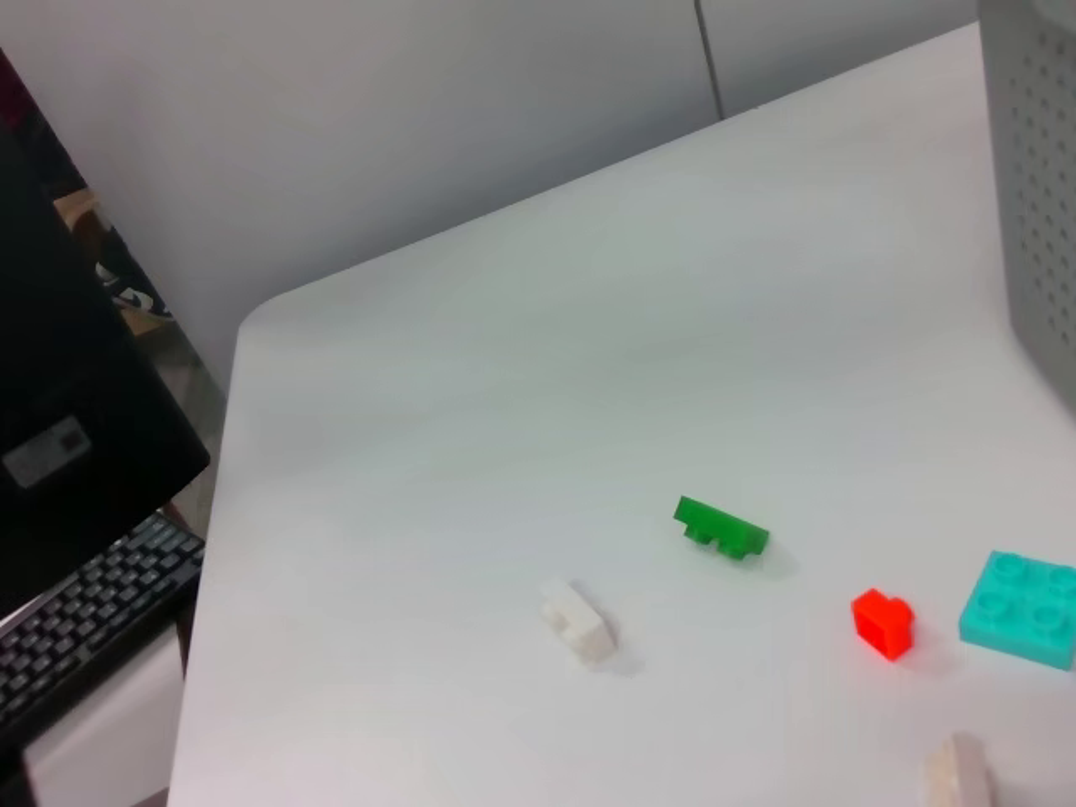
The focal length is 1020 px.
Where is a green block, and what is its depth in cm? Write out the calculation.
Pixel: (737, 537)
Edge pixels: (676, 512), (763, 549)
Size in pixels = sqrt((763 - 676)^2 + (549 - 512)^2) = 95 px
True size ≈ 3.4 cm
Distance = focal length * true size / size in pixels = 1020 * 3.4 / 95 = 36.5 cm
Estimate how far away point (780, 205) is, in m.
0.552
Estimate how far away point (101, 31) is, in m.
0.577
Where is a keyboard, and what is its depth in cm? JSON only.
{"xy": [88, 626], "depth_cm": 76.3}
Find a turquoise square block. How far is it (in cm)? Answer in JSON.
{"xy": [1021, 606], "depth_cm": 30.9}
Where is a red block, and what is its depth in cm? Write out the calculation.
Pixel: (883, 617)
Edge pixels: (865, 640), (903, 602)
Size in pixels = sqrt((903 - 865)^2 + (640 - 602)^2) = 54 px
True size ≈ 1.7 cm
Distance = focal length * true size / size in pixels = 1020 * 1.7 / 54 = 32.1 cm
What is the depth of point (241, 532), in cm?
48.5
